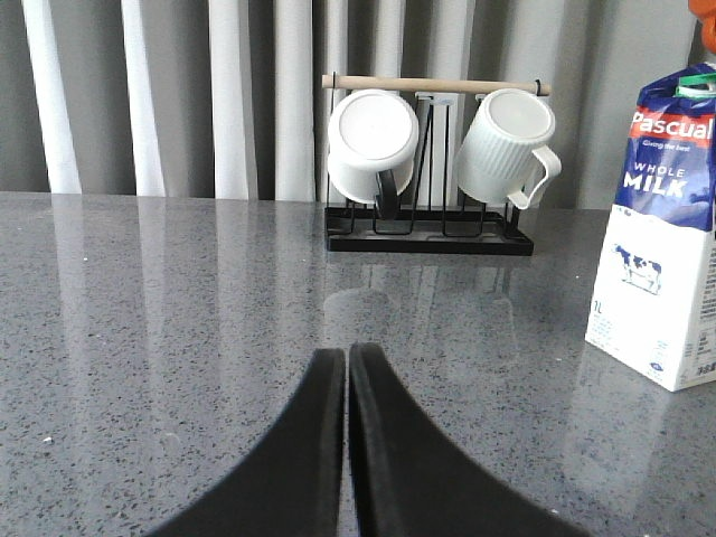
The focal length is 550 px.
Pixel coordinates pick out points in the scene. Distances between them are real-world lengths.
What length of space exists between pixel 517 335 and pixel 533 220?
0.349m

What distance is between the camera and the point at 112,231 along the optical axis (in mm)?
614

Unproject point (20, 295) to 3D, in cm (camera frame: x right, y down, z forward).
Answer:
(-27.5, 4.3, 45.1)

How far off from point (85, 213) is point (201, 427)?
466 mm

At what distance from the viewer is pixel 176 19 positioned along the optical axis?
0.721m

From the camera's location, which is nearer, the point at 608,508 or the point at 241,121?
the point at 608,508

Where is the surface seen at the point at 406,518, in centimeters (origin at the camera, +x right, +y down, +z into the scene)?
(0.5, 3.0, 6.1)

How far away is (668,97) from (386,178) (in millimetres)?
246

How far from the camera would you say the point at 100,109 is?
74.8 centimetres

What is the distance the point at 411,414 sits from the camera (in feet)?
0.274

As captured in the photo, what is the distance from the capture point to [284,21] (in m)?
0.711

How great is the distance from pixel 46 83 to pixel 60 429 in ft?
1.859

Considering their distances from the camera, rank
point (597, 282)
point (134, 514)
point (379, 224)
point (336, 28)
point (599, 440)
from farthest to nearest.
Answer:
1. point (336, 28)
2. point (379, 224)
3. point (597, 282)
4. point (599, 440)
5. point (134, 514)

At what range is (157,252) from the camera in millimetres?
561

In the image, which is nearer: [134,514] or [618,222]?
[134,514]

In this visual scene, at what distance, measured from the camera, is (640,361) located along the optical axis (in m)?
0.375

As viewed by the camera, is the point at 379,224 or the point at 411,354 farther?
the point at 379,224

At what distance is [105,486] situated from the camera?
0.260 meters

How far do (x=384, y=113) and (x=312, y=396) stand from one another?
0.465 m

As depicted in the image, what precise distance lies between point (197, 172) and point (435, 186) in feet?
1.120

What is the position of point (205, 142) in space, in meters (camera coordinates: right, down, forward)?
(-0.220, -0.145, 0.790)

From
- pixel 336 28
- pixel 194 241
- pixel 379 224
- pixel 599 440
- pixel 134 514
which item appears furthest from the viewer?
pixel 336 28

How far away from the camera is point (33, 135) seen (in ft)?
2.519
